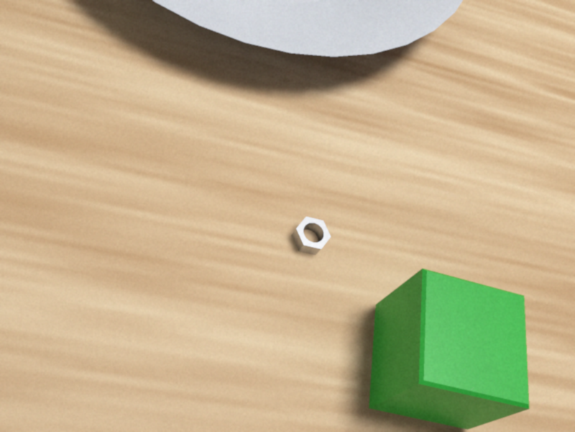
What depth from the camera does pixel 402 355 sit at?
188 millimetres

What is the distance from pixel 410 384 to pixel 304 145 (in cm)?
8.9

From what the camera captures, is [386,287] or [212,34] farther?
[212,34]

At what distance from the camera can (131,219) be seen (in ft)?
0.664

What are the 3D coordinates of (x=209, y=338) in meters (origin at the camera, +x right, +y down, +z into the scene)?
(-0.021, 0.034, 0.194)

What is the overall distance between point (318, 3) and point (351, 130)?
5.1 centimetres

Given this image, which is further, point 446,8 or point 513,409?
point 446,8

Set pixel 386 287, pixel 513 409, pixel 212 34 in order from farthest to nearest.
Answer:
pixel 212 34
pixel 386 287
pixel 513 409

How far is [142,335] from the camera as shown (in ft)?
0.620

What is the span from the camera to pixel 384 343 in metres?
0.201

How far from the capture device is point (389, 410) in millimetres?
199

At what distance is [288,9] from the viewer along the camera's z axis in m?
0.249

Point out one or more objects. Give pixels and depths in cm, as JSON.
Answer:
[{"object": "cube", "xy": [450, 351], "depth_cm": 18.0}]

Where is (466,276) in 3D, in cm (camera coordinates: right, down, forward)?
(5.8, 2.0, 23.1)

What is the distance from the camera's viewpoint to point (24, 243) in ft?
0.622

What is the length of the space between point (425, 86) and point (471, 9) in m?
0.051

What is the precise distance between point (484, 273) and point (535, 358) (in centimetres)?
3.1

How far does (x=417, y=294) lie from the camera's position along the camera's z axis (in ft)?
0.617
